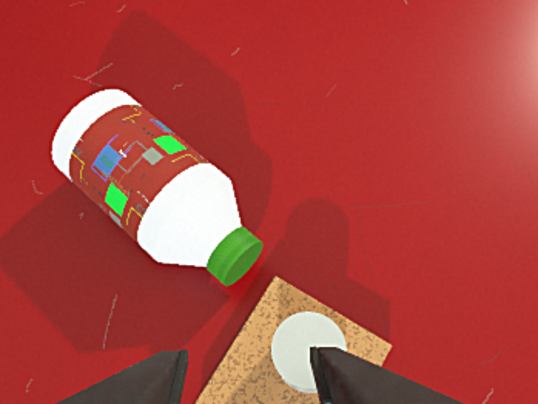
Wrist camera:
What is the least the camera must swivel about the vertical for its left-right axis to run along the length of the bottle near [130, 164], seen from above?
42 deg

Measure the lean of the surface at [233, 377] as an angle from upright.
90 deg

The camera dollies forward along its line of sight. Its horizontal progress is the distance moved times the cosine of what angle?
68 deg

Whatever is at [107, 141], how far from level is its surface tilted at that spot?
5 deg

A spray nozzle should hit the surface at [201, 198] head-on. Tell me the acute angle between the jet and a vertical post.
38 deg

